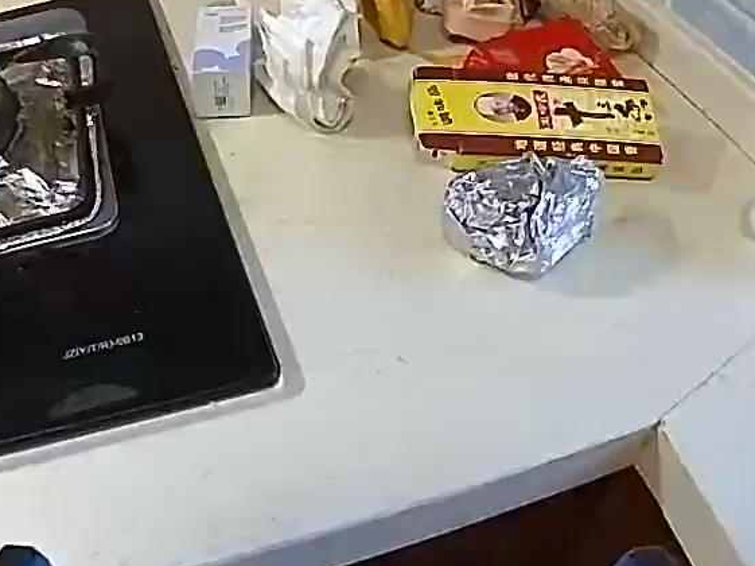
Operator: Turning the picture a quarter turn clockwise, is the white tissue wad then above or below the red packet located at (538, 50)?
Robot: above
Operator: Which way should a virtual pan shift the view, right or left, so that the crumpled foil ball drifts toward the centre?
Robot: right
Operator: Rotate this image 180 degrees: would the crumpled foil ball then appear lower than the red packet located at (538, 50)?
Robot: no
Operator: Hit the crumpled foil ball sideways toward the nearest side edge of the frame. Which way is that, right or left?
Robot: right
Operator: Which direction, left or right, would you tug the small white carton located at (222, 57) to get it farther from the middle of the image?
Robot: left
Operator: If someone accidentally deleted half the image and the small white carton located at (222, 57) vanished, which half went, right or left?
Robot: left
